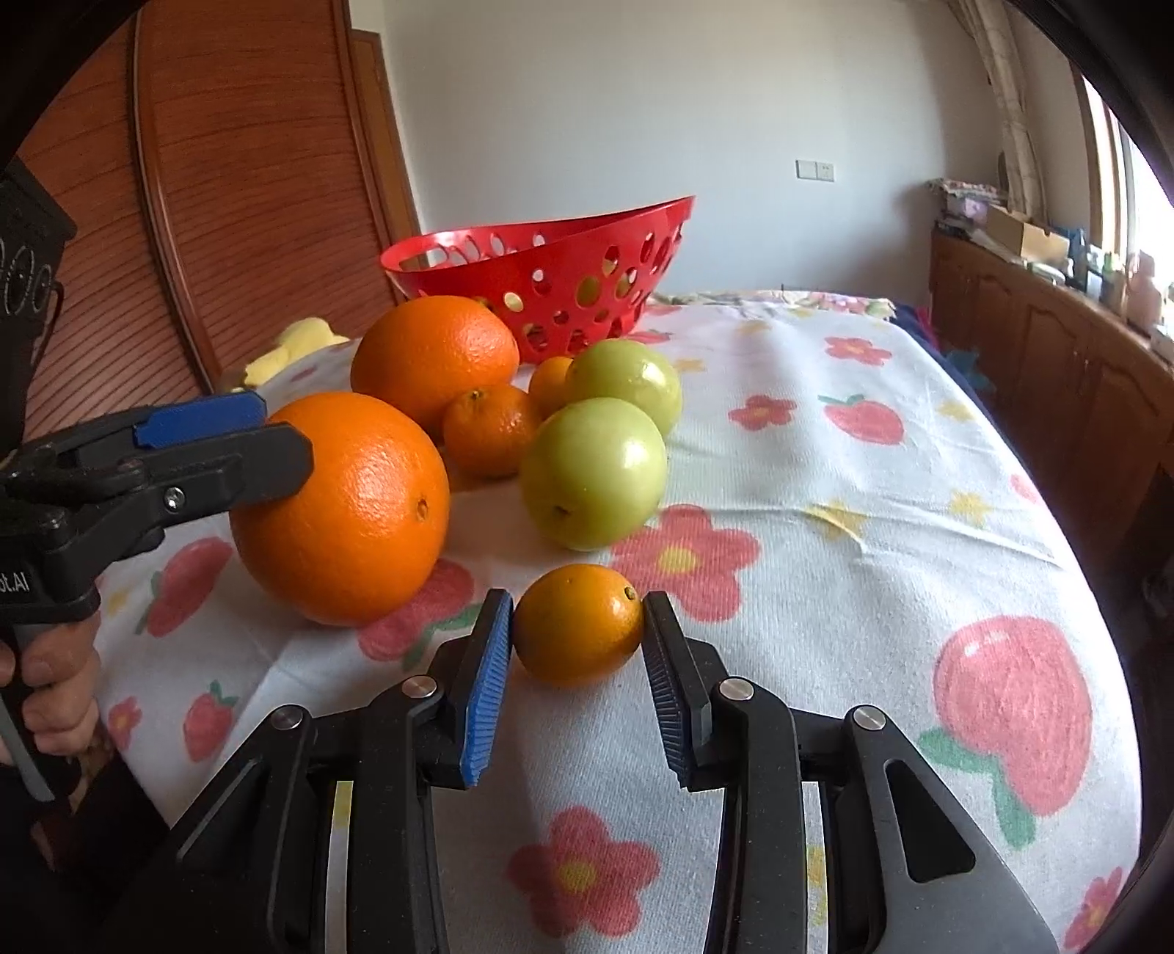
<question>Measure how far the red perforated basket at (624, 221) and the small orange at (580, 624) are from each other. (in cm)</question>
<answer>21.7 centimetres.</answer>
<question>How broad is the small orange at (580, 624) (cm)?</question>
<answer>3.5 centimetres.</answer>
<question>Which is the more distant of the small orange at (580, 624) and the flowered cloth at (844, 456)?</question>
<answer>The flowered cloth.</answer>
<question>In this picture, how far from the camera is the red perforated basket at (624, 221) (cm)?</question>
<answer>22.1 centimetres.</answer>
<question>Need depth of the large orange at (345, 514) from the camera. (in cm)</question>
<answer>11.2 centimetres.</answer>
